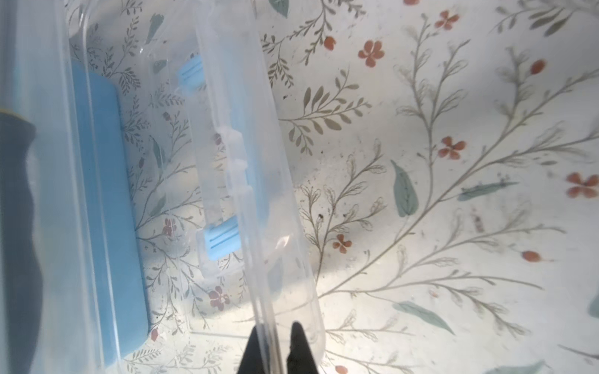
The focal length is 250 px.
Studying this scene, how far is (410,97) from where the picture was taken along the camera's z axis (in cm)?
17.2

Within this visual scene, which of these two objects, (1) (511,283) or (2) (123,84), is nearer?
(1) (511,283)

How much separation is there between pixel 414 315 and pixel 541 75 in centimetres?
14.8

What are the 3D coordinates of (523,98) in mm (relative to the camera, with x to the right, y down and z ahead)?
(126, -47, 156)

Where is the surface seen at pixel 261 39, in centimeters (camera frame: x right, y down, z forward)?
(-3.2, -11.3, 20.6)

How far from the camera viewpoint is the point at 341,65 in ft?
0.61

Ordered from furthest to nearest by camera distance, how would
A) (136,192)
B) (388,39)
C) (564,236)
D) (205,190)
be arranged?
(136,192) > (205,190) > (388,39) > (564,236)

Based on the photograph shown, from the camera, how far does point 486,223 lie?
0.512 ft

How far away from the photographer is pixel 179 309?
0.21 m

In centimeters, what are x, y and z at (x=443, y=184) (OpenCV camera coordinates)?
(8.8, -0.1, 16.3)

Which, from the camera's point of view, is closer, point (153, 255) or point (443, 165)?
point (443, 165)

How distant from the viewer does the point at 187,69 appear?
224mm

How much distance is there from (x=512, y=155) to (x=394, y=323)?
0.12 metres

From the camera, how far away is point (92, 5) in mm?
269

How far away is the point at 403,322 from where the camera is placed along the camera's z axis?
0.535ft

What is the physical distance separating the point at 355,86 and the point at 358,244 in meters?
0.10

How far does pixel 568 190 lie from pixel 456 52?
9.4cm

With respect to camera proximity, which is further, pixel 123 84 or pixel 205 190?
pixel 123 84

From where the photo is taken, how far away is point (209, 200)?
0.21 m

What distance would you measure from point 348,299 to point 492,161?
0.12m

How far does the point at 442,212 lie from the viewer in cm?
16.2

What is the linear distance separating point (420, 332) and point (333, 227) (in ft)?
0.26

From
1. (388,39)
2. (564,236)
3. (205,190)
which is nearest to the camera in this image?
(564,236)
